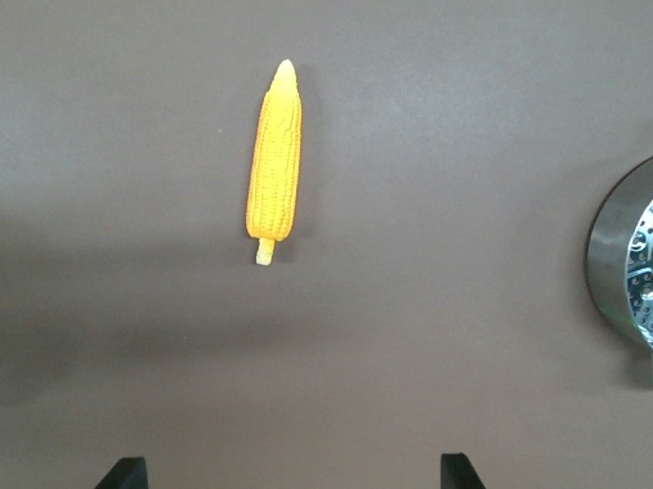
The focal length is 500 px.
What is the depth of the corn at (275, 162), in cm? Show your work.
True size ≈ 20.7 cm
Endpoints: (265, 265), (285, 61)
Size in pixels = √((285 - 265)² + (265 - 61)²) = 205 px
Depth = focal length · true size / size in pixels = 500 · 20.7 / 205 = 50.5 cm
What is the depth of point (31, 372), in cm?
60.0
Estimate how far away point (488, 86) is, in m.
0.52
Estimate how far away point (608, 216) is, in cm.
52.6
